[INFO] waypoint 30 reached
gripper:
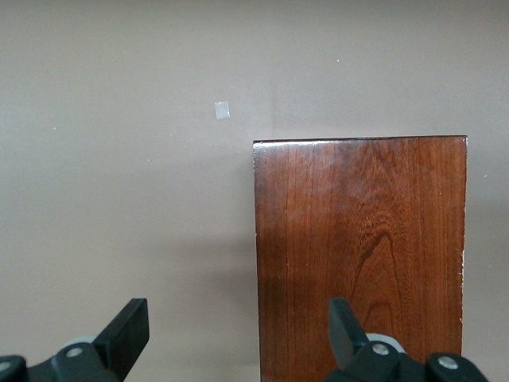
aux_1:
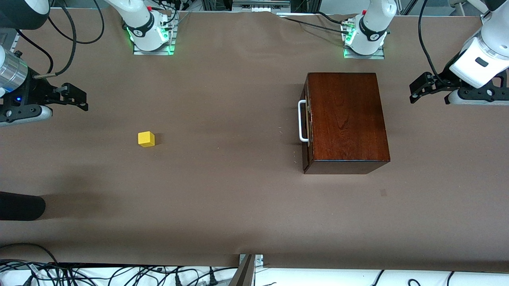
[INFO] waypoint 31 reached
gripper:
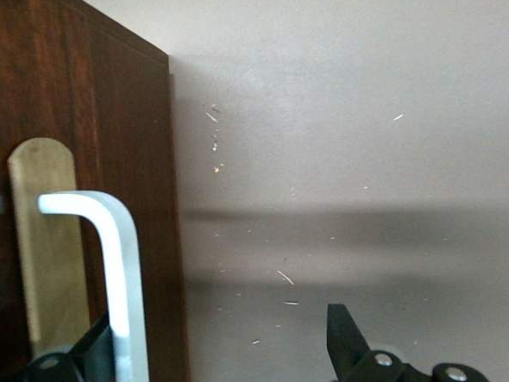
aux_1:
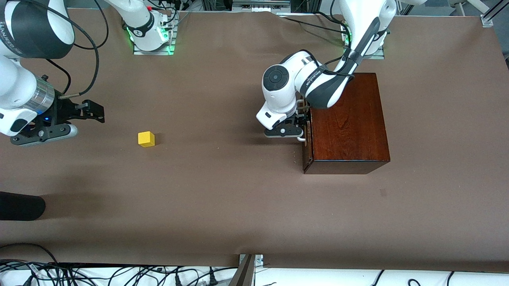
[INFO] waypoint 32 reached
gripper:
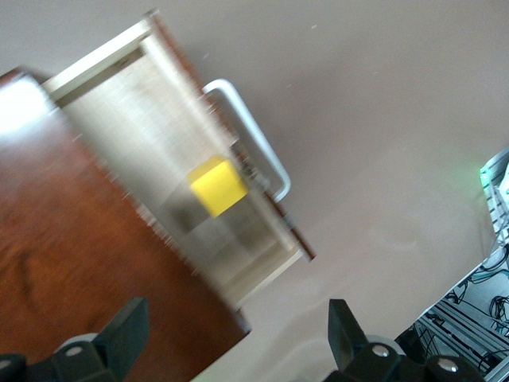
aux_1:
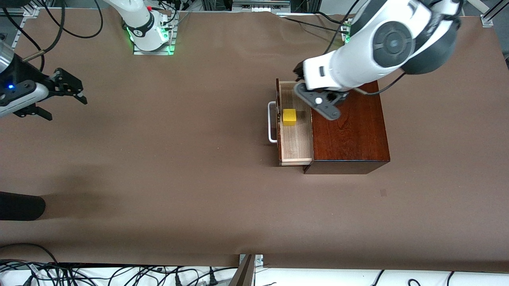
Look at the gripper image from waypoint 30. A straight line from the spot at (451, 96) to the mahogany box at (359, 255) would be 16 inches long.
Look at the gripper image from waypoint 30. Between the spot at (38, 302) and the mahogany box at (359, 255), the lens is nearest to the mahogany box at (359, 255).
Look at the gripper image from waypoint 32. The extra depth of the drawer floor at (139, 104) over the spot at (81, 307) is 2 inches.
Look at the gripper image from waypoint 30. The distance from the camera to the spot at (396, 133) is 22 inches.
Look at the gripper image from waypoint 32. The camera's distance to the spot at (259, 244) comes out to 18 inches.
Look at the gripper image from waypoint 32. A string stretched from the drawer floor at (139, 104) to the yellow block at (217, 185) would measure 5 inches.
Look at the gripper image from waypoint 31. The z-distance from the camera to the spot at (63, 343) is 5 inches.
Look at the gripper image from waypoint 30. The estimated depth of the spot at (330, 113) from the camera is 22 inches.
